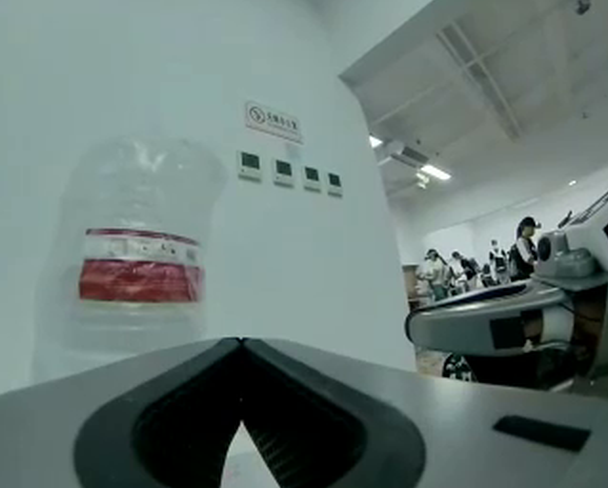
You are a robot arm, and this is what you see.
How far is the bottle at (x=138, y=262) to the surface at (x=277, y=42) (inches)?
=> 50.5in
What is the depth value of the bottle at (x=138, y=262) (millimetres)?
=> 361mm
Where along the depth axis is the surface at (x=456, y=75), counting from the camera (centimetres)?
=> 318.7cm
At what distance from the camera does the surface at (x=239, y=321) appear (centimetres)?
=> 74.2cm
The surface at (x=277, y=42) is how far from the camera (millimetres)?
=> 1167mm
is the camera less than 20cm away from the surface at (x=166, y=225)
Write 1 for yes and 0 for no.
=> 0
